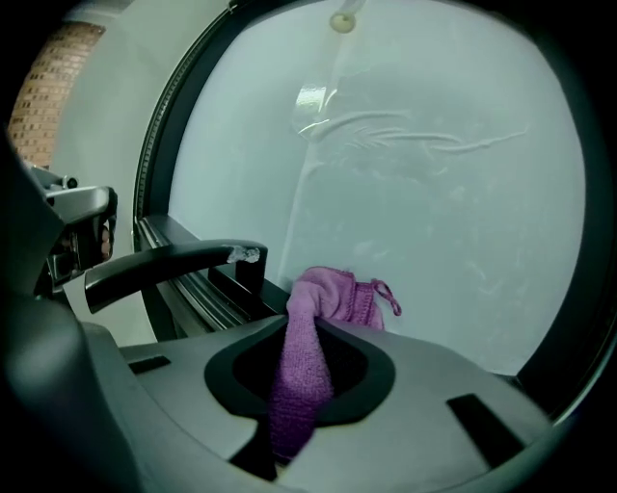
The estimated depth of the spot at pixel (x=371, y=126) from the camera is 10.6cm.
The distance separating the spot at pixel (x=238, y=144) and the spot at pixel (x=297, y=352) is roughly 24.8cm.
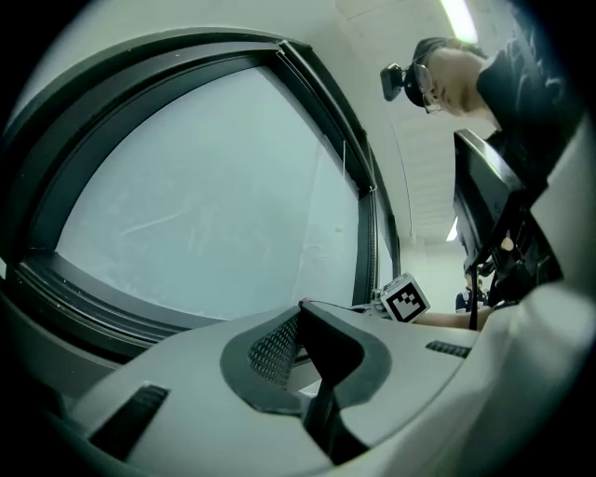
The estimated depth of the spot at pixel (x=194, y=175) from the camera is 17.2cm.
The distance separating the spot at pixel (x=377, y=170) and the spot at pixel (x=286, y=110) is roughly 170.1cm.
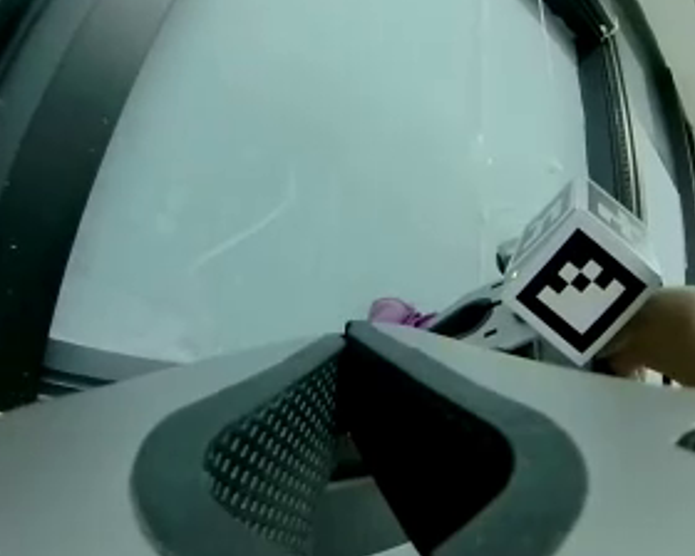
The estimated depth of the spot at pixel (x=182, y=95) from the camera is 21.8cm.
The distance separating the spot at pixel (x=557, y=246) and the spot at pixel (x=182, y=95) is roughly 24.6cm.
